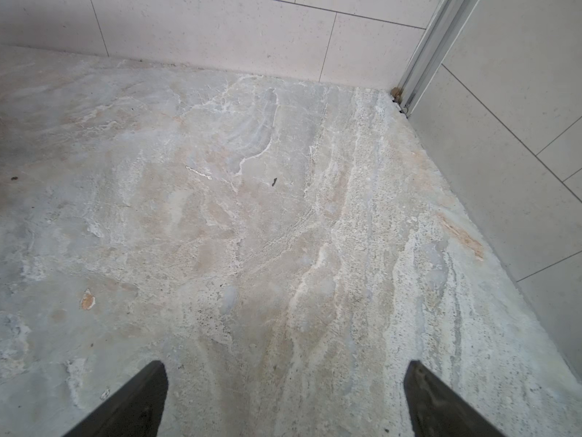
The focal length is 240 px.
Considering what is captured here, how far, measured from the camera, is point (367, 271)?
20.4 centimetres

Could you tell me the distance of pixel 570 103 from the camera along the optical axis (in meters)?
0.265

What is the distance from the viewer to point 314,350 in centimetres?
15.8

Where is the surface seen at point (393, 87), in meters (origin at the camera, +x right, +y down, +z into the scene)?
(0.178, -0.212, 0.456)

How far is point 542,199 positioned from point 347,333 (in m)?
0.271

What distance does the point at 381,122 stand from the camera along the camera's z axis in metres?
0.354

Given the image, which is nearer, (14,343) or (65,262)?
(14,343)

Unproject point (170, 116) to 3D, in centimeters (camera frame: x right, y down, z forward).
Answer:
(-13.2, -10.3, 26.8)

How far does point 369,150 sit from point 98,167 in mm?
282

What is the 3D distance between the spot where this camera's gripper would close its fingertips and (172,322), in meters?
0.090

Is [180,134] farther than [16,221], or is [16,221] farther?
[180,134]

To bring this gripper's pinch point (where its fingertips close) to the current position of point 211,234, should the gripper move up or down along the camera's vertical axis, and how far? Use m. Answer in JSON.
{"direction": "up", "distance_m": 0.044}

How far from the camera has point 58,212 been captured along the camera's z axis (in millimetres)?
176

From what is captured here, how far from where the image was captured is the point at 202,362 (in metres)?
0.139

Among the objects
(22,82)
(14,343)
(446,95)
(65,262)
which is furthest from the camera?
(446,95)

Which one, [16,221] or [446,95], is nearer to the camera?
[16,221]

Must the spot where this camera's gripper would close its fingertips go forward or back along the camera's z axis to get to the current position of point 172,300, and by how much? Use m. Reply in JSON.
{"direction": "forward", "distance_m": 0.065}

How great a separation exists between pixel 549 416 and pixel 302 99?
1.207ft

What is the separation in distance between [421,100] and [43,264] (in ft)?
1.705

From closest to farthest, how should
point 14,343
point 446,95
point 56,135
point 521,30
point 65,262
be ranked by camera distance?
point 14,343 < point 65,262 < point 56,135 < point 521,30 < point 446,95

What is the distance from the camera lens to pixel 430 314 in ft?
0.638

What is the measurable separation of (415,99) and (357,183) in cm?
27.2

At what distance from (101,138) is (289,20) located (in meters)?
0.287

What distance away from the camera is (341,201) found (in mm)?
246

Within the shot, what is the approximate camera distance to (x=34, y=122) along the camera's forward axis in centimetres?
22.3

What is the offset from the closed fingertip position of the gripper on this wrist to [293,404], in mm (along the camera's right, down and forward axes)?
(7, 45, 47)

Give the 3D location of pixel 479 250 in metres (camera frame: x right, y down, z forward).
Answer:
(0.184, 0.030, 0.248)
